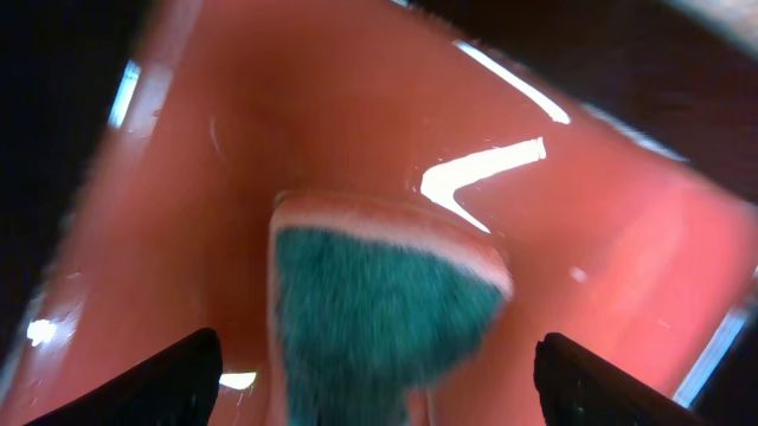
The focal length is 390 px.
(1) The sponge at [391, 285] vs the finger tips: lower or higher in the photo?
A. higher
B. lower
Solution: A. higher
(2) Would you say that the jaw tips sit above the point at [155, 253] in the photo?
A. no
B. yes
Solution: A. no
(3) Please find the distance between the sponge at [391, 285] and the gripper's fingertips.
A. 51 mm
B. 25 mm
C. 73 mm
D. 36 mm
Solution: B. 25 mm
